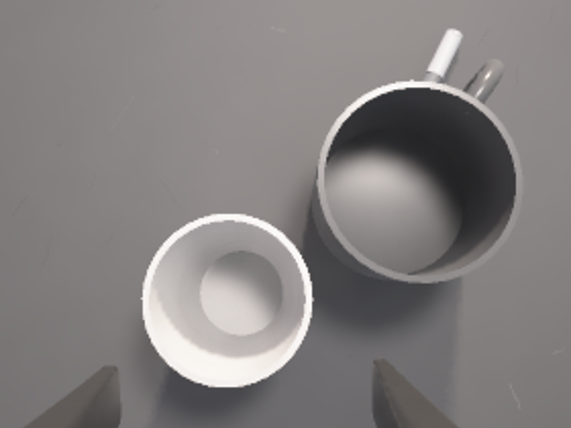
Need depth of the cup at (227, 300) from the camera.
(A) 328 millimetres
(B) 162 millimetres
(A) 328 millimetres
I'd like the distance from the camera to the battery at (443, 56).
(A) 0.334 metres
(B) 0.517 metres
(A) 0.334 metres
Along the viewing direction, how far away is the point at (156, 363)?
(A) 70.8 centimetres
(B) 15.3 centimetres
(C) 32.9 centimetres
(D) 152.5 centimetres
(C) 32.9 centimetres
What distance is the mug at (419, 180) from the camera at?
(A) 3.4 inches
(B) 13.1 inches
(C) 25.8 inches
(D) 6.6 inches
(B) 13.1 inches
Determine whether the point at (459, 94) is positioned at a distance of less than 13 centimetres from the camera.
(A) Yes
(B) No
(B) No
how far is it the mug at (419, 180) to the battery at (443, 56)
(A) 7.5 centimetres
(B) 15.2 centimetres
(A) 7.5 centimetres
